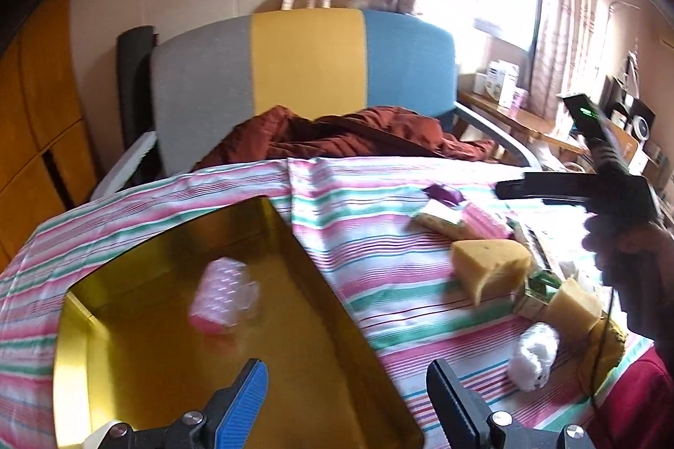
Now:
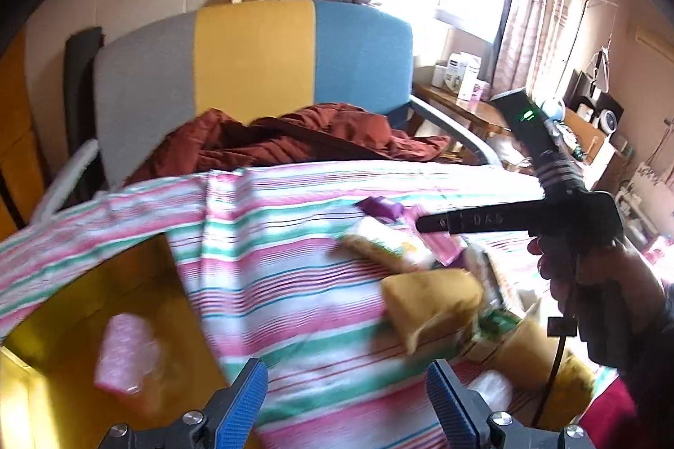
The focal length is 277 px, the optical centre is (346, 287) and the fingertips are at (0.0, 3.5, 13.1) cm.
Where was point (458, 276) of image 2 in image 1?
[512, 243]
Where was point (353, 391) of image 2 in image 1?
[431, 330]
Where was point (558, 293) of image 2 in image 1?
[601, 263]
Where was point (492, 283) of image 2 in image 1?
[539, 252]
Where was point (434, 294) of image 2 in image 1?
[494, 253]
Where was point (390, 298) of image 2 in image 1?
[459, 258]
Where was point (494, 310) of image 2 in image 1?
[542, 272]
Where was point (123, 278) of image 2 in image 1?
[214, 236]
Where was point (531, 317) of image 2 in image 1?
[573, 281]
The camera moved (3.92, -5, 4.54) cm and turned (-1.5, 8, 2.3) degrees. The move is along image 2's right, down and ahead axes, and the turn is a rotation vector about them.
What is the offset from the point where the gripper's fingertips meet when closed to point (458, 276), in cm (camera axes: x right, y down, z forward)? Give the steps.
Same point in image 1: (512, 243)
Lens distortion: too large to triangulate
Depth by eye ≈ 23.2 cm
Right of the camera ≈ 10.0 cm
Down from the camera ≈ -1.0 cm
From the fingertips = (right, down, depth) − fingertips = (10.0, -1.0, 23.2) − (0.0, 3.5, 13.1) = (10.0, -4.5, 10.1) cm
If I closed now, would that point be between the fingertips? no
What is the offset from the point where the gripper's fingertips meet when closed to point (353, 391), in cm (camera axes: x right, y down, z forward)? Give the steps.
Same point in image 1: (431, 330)
Lens distortion: small
With the camera's turn undone = (431, 330) rotated by (1.5, -8, -2.3) degrees = (391, 319)
Disparity in y = 319 − 391 = -72 px
Pixels from centre = 319 − 287 = 32 px
Depth = (focal length × move down − pixels from centre × move ahead) ÷ disparity = (277 × (-5) − 32 × 4.54) ÷ (-72) = (-1385 − 145.28) ÷ (-72) = -1530.28 ÷ (-72) = 21.3 cm
Right of the camera ≈ 0.6 cm
Down from the camera ≈ 8.4 cm
From the fingertips = (right, down, depth) − fingertips = (0.6, 8.4, 21.3) − (0.0, 3.5, 13.1) = (0.6, 4.9, 8.2) cm
If I closed now, would that point be between the fingertips? no
